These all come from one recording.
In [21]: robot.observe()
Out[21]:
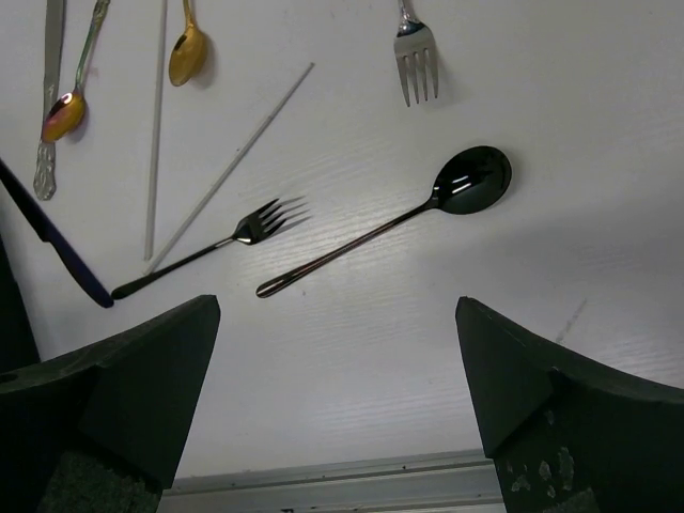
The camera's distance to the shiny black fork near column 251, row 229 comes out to 33.3 centimeters.
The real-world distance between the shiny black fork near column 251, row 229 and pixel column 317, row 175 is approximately 6.9 centimeters.
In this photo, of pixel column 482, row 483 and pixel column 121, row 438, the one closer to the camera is pixel column 121, row 438.
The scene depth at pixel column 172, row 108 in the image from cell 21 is 35.2 centimeters.
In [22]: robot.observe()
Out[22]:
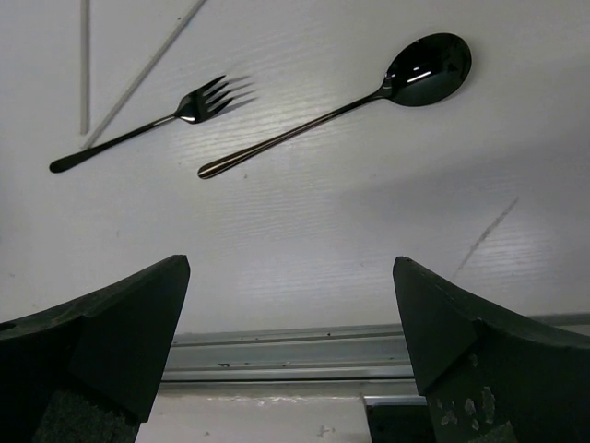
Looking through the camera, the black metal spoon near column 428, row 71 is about 21.5 centimeters away.
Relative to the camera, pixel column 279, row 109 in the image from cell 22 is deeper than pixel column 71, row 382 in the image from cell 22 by 18.8 centimeters.
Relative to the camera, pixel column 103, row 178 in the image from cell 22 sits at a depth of 32.4 centimeters.
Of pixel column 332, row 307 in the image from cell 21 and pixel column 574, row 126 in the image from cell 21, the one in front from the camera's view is pixel column 574, row 126 in the image from cell 21.
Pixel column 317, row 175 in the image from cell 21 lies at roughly 31.3 centimeters from the camera.
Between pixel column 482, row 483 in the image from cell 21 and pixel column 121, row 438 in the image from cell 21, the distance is 28.3 centimeters.
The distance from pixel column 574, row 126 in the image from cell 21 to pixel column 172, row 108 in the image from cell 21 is 30.7 centimeters.
